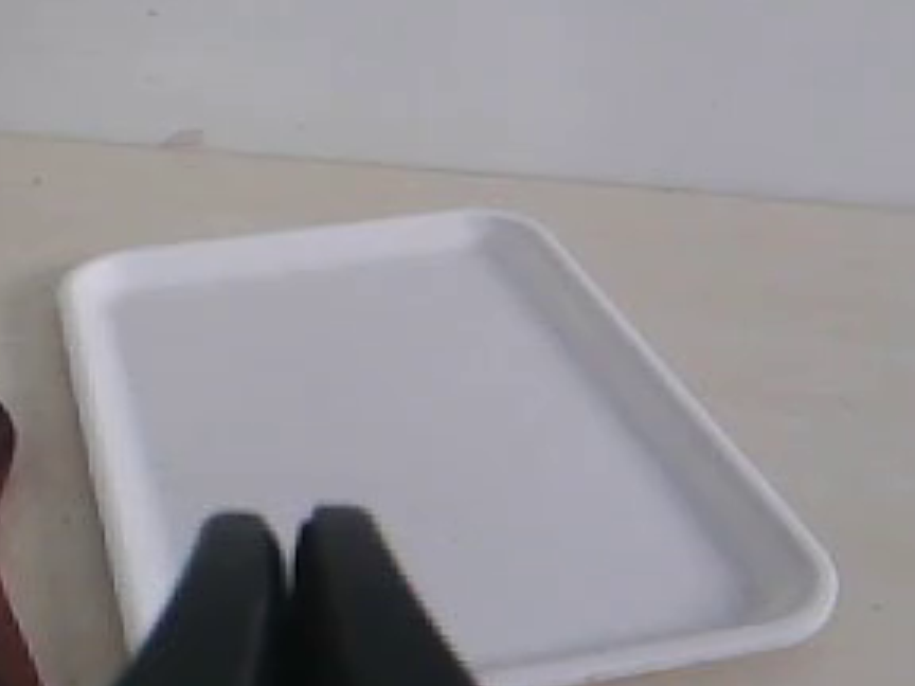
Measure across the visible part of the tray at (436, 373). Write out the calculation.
Real size ≈ 20.1 cm
Opposite edges: (99, 498), (715, 425)
Size in the image = √((715 − 99)² + (498 − 425)²) = 620 px
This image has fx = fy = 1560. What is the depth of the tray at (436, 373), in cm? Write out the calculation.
Depth = focal length × real size / size in the image = 1560 × 20.1 / 620 = 50.6 cm
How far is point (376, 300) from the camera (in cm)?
60.9
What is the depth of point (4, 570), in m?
0.463
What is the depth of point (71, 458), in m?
0.515
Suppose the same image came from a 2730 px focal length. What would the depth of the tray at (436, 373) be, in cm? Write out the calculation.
Depth = focal length × real size / size in the image = 2730 × 20.1 / 620 = 88.5 cm
